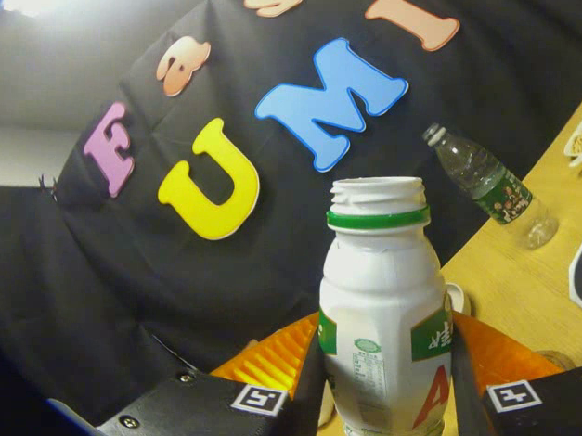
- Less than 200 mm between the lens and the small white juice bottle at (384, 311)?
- yes
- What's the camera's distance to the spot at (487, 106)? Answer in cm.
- Roughly 59.0 cm.
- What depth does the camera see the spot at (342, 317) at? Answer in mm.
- The camera is 103 mm from the spot at (342, 317).
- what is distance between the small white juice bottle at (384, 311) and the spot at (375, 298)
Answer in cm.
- I get 0.6 cm.
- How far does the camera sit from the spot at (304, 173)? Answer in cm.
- The spot at (304, 173) sits about 72.4 cm away.
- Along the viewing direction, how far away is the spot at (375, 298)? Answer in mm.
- Close to 96 mm.
